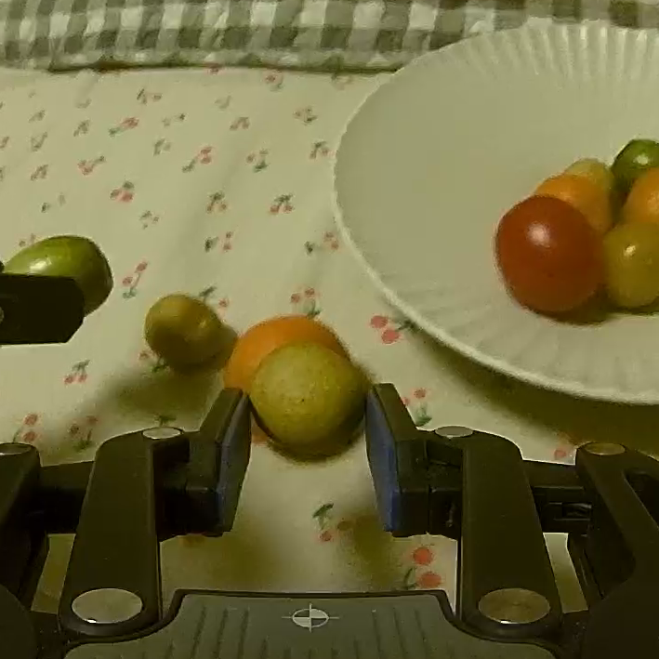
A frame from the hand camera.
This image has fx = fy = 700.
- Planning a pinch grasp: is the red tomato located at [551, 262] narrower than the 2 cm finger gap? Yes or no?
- No.
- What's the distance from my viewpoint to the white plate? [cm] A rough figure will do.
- 30 cm.
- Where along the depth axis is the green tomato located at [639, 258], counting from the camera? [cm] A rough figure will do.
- 21 cm.
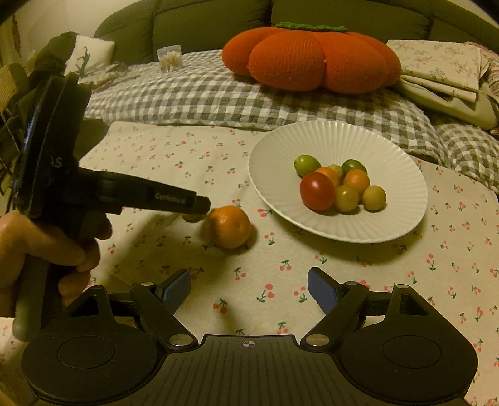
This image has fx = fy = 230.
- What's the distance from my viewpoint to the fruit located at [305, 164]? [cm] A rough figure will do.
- 26 cm.
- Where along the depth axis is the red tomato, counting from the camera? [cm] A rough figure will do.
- 21 cm.
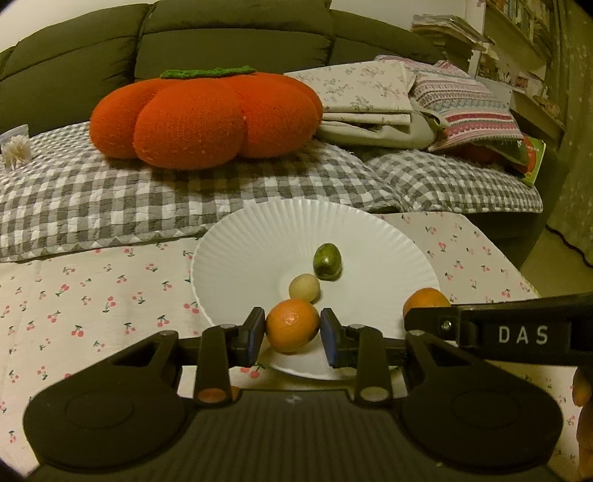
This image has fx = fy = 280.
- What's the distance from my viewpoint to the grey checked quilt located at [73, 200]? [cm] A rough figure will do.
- 25 cm.
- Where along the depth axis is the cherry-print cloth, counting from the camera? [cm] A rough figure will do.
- 19 cm.
